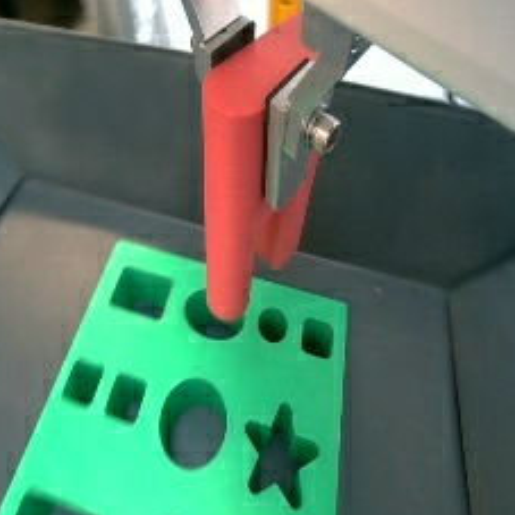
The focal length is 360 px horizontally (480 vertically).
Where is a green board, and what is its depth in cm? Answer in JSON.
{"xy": [146, 370], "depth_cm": 29.1}
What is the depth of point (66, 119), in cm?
40.2
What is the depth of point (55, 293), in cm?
38.4
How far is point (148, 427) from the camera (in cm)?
27.0
